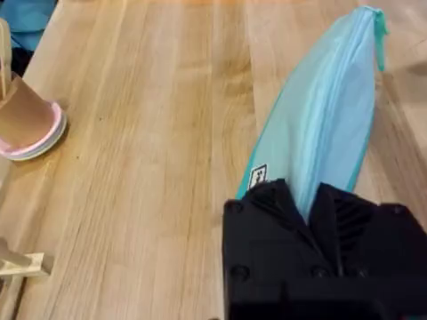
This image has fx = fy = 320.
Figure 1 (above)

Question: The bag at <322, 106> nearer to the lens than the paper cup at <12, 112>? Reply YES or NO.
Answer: YES

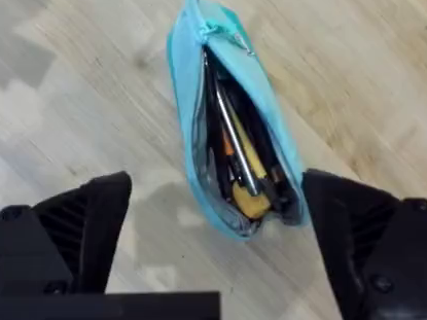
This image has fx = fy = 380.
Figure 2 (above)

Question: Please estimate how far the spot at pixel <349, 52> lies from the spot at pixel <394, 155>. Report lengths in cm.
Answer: 12.3

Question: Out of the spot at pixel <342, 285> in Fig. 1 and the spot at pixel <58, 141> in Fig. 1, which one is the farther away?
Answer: spot at pixel <58, 141> in Fig. 1

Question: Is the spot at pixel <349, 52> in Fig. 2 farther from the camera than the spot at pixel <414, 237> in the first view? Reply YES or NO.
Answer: YES

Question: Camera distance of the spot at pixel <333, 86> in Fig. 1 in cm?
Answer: 19.8

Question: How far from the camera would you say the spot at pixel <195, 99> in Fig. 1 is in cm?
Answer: 36.2

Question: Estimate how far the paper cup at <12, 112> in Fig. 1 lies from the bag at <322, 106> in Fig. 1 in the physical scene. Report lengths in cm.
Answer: 28.9

